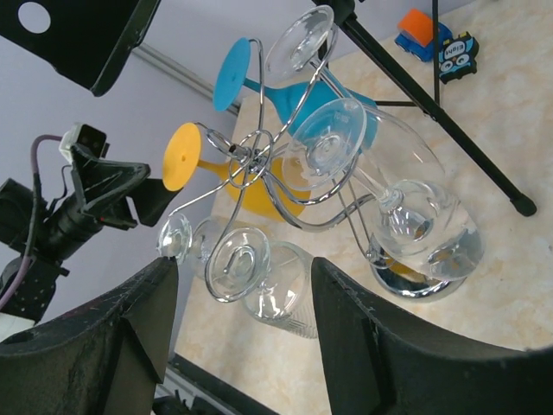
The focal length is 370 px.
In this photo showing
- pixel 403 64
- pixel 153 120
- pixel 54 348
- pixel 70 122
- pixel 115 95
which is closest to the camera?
pixel 54 348

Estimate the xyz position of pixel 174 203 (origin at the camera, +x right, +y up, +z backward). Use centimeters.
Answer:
(-27.2, 1.0, -97.3)

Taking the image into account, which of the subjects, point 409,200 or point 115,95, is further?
point 115,95

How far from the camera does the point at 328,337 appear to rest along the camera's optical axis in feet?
0.382

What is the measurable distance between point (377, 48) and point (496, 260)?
0.288m

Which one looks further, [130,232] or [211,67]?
[211,67]

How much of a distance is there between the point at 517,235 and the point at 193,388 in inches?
25.94

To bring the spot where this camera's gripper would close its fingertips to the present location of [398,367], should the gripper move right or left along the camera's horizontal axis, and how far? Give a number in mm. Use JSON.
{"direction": "right", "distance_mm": 35}

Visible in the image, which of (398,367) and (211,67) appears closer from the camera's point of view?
(398,367)

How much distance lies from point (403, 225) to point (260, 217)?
20.93 inches

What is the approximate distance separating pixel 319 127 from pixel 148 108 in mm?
775

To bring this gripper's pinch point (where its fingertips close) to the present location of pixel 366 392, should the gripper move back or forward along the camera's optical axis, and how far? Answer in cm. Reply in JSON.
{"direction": "back", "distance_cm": 6.7}

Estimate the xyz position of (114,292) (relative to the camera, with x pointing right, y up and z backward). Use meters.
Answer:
(-0.044, -0.023, -0.099)

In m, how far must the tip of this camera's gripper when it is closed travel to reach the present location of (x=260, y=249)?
0.118

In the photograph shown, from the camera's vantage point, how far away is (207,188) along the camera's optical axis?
1.028m

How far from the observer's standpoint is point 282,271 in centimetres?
28.3

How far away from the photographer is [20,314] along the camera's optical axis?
0.431 metres

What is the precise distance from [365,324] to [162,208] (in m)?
0.411

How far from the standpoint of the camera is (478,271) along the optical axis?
0.474 m

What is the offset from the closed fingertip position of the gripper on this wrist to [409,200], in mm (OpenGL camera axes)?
(121, 27, -160)

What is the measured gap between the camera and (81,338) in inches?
2.64

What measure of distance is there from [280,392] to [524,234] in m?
0.434

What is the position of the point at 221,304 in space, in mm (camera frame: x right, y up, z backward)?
(-122, -214, -817)

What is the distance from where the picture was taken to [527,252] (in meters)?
0.445

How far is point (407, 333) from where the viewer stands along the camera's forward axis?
0.077 meters

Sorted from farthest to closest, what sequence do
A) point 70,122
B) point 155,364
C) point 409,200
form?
point 70,122 > point 409,200 > point 155,364

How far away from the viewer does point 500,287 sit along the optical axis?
0.451 m
